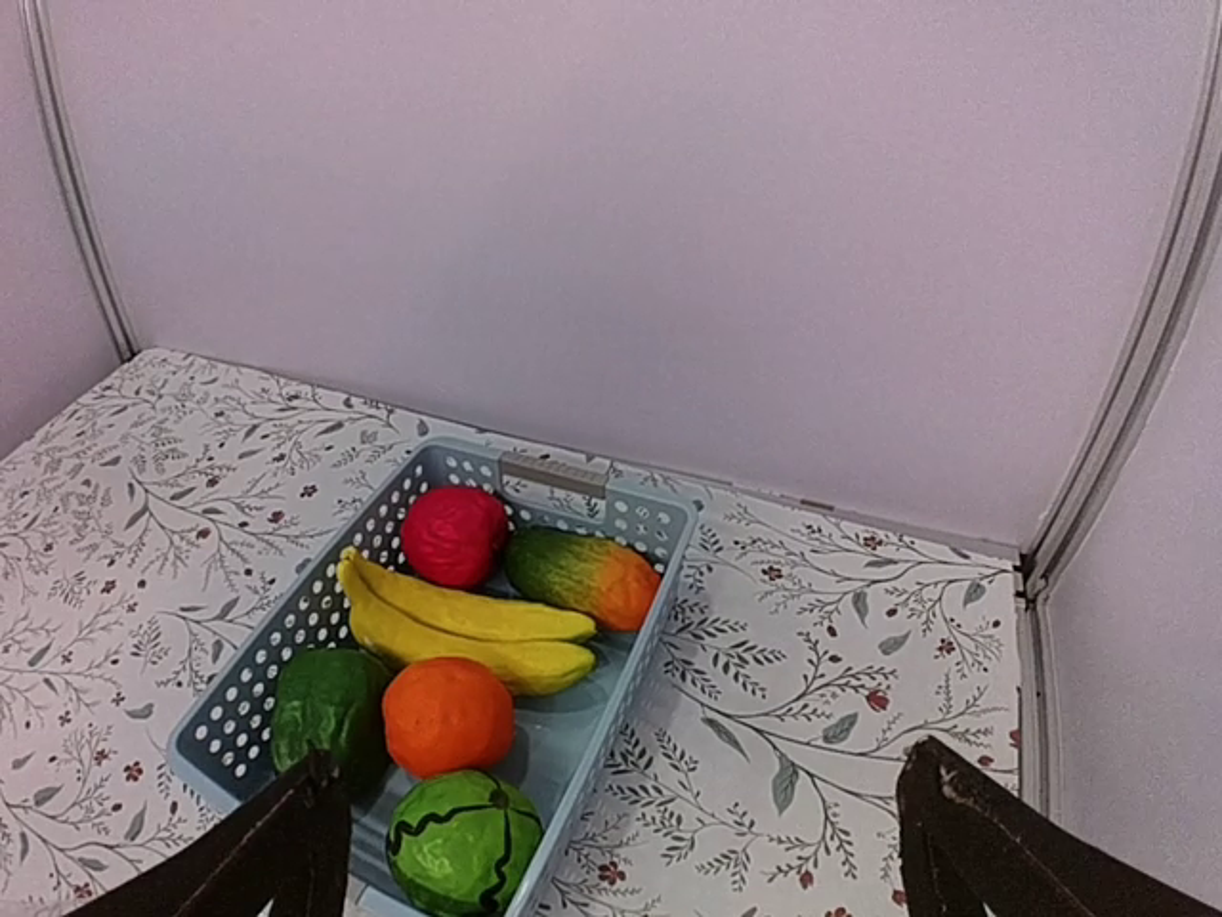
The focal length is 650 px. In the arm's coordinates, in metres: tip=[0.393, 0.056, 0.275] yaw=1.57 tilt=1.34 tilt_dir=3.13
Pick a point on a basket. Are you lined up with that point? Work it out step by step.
Basket: at (566, 730)
Spot straight below the gripper: below the image
Offset right in the image ~ -0.030 m
Offset up in the image ~ 0.146 m
Image right, in the arm's axes = (cos(yaw), sin(yaw)) = (cos(1.57), sin(1.57)) = (0.001, 1.000)
Image up, in the arm's axes = (-sin(yaw), cos(yaw)) = (-1.000, 0.001)
Move = offset right * image right + offset up * image up = -0.030 * (0.001, 1.000) + 0.146 * (-1.000, 0.001) = (-0.146, -0.030) m
Goal = tip + move = (0.393, 0.056) + (-0.146, -0.030) = (0.247, 0.026) m
Length of the move = sqrt((-0.146)**2 + (-0.030)**2) = 0.149 m
Lined up (within 0.02 m)? 0.149 >= 0.02, so no
